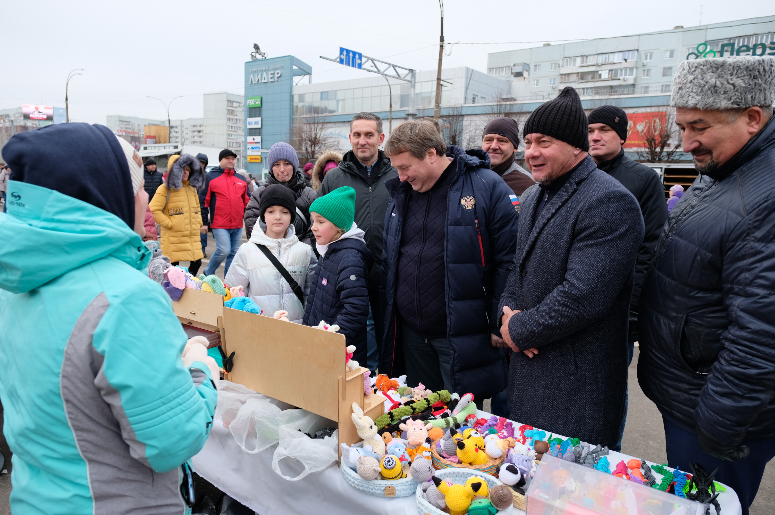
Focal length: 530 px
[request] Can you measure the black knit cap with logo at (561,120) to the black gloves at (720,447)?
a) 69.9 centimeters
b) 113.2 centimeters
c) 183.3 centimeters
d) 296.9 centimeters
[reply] b) 113.2 centimeters
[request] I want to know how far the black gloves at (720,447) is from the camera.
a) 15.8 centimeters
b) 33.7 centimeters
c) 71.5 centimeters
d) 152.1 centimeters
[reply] d) 152.1 centimeters
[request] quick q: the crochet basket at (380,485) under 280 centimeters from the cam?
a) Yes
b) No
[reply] a) Yes
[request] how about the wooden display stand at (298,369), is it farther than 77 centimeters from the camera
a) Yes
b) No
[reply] a) Yes
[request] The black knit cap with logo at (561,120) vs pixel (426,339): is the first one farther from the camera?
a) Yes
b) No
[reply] b) No
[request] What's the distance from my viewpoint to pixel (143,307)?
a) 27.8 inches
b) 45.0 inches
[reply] b) 45.0 inches
